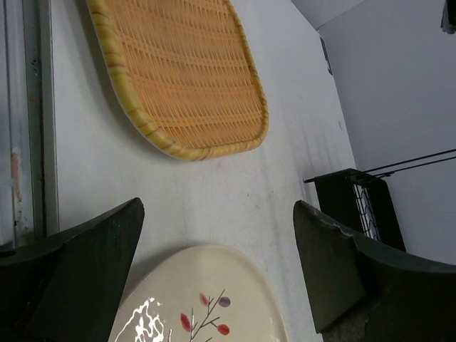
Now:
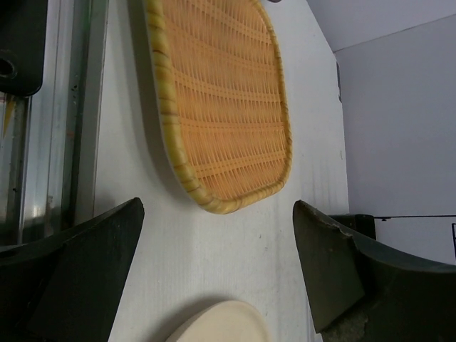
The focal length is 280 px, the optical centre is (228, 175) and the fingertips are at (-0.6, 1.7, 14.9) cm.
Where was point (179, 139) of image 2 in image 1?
[130, 88]
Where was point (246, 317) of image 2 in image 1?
[238, 264]
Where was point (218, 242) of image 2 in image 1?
[197, 195]
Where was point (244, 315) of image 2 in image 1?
[235, 262]
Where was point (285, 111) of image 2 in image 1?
[254, 74]
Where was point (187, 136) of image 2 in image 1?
[142, 91]
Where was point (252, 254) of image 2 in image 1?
[241, 209]
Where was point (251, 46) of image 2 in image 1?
[208, 17]
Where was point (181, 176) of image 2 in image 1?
[136, 121]
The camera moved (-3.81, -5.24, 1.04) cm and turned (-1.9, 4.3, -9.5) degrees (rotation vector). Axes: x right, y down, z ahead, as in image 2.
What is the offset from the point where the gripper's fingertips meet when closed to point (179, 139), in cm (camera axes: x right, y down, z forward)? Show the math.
Same point in image 1: (130, 88)
Lens distortion: small
Corrected for the turn = (130, 88) rotated by (1.9, -4.3, 9.5) degrees = (122, 58)
Parallax in y = 58 - 139 = -81 px
Pixels from centre = 58 - 175 = -117 px
Depth = (focal length * move down - pixels from centre * move ahead) / parallax = (280 * (-5.24) - (-117) * 1.04) / (-81) = (-1467.2 - (-121.68)) / (-81) = -1345.52 / (-81) = 16.6 cm
Right of the camera = (x - centre x) * depth / focal length = (179 - 228) * 16.6 / 280 = -2.9 cm
Down from the camera = (y - centre y) * depth / focal length = (139 - 175) * 16.6 / 280 = -2.1 cm
Offset = (right, down, depth) - fingertips = (-2.9, -2.1, 16.6) - (-0.6, 1.7, 14.9) = (-2.3, -3.8, 1.7) cm
Would the fingertips close on that exact spot? no
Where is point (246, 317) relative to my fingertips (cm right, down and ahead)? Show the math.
Same point in image 1: (238, 264)
Lens distortion: small
Corrected for the turn = (238, 264) rotated by (1.9, -4.3, 9.5) degrees = (203, 253)
Parallax in y = 253 - 317 = -64 px
Pixels from centre = 253 - 175 = 78 px
Depth = (focal length * move down - pixels from centre * move ahead) / parallax = (280 * (-5.24) - 78 * 1.04) / (-64) = (-1467.2 - 81.12) / (-64) = -1548.32 / (-64) = 24.2 cm
Right of the camera = (x - centre x) * depth / focal length = (246 - 228) * 24.2 / 280 = 1.6 cm
Down from the camera = (y - centre y) * depth / focal length = (317 - 175) * 24.2 / 280 = 12.3 cm
Offset = (right, down, depth) - fingertips = (1.6, 12.3, 24.2) - (-0.6, 1.7, 14.9) = (2.2, 10.6, 9.3) cm
Would the fingertips close on that exact spot? no
